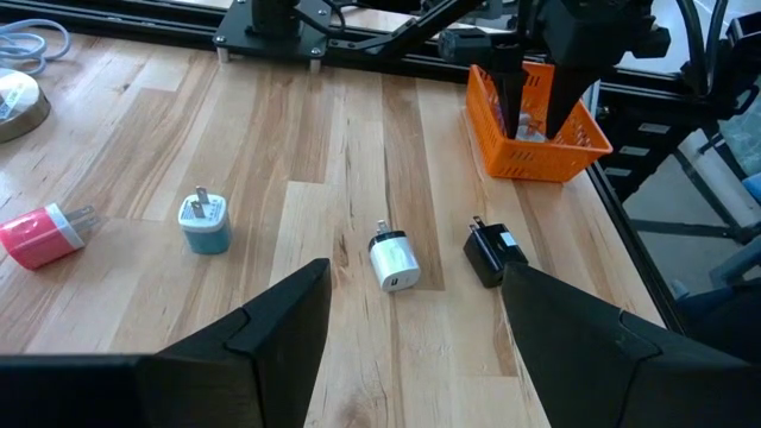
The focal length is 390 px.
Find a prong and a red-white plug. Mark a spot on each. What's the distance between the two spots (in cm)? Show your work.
Prong: pixel (73, 215), depth ≈ 26.4 cm
Red-white plug: pixel (41, 237), depth ≈ 24.5 cm
Offset in the image plane ≈ 1.5 cm
Depth offset = 26.4 − 24.5 = 1.9 cm
Total distance = √(offset in the image plane² + depth offset²) = √(1.5² + 1.9²) = 2.4 cm
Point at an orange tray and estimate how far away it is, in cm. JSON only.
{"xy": [551, 161], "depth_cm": 36.8}
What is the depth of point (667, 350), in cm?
6.0
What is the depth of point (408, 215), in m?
0.34
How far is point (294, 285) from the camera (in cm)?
8.6
